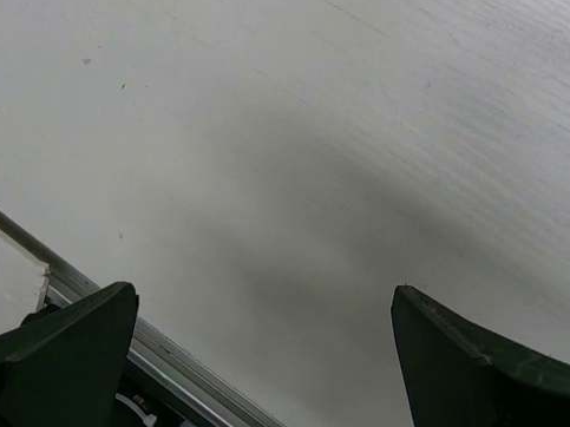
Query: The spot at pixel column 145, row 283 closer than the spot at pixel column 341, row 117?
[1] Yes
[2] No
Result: [2]
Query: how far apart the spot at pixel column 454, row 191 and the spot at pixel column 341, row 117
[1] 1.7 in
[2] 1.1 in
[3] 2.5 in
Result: [3]
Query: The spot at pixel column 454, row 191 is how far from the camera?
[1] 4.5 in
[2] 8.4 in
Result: [2]
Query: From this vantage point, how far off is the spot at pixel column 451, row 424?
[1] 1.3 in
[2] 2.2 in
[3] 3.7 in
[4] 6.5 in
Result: [3]
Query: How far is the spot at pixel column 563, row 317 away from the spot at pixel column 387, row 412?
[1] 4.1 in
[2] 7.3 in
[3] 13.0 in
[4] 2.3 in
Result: [1]
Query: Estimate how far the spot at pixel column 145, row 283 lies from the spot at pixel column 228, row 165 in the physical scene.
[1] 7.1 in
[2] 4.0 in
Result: [2]
